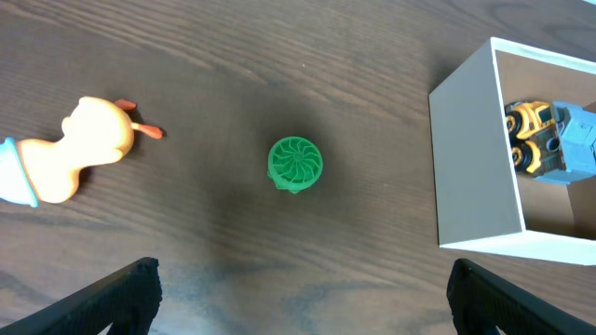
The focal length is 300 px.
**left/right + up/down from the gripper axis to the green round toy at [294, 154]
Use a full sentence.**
To center the green round toy at [294, 154] on the tool axis, the gripper moves 0.5 centimetres to the left and 4.1 centimetres down.

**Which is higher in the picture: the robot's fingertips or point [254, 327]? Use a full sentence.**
In the picture, the robot's fingertips appear higher than point [254, 327].

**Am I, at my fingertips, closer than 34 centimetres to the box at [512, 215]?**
Yes.

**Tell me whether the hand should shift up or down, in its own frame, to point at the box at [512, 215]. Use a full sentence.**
In the gripper frame, pointing straight at the box at [512, 215] requires the gripper to move down.

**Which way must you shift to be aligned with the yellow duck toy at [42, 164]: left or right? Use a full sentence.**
In the photo, the yellow duck toy at [42, 164] is found to the left of the gripper.

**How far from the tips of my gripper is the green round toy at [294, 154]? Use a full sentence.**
The separation between the fingertips and the green round toy at [294, 154] measures 19.3 centimetres.

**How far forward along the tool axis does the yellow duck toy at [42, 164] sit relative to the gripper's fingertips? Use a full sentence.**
The remaining forward travel before the fingers are even with the yellow duck toy at [42, 164] is 13.2 centimetres.

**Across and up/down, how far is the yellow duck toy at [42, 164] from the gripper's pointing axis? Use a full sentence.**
To center the yellow duck toy at [42, 164] on the tool axis, the gripper moves 19.4 centimetres to the left and 2.4 centimetres down.

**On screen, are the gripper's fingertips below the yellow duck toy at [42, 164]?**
Yes.

